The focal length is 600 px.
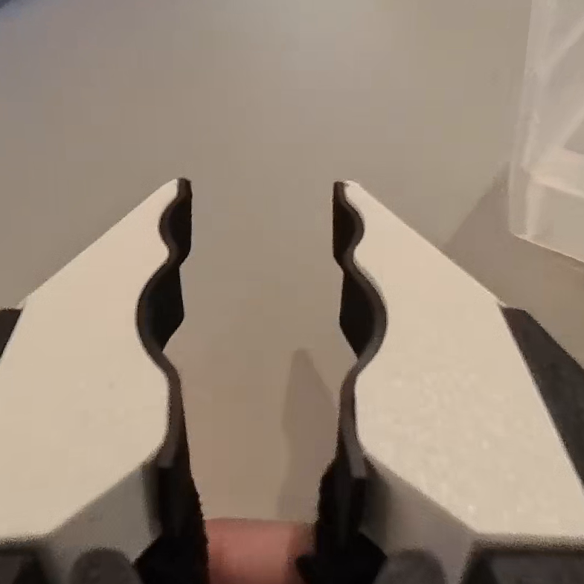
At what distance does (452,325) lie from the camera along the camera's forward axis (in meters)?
0.091

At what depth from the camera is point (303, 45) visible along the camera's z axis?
294mm

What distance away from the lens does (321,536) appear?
6.49 inches

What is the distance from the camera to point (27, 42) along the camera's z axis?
1.174 ft

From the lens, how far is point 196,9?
33.4cm

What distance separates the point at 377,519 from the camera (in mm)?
75

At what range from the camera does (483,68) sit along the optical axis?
256 millimetres

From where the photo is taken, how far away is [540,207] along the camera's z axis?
6.47 inches

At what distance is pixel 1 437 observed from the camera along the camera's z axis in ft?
0.240
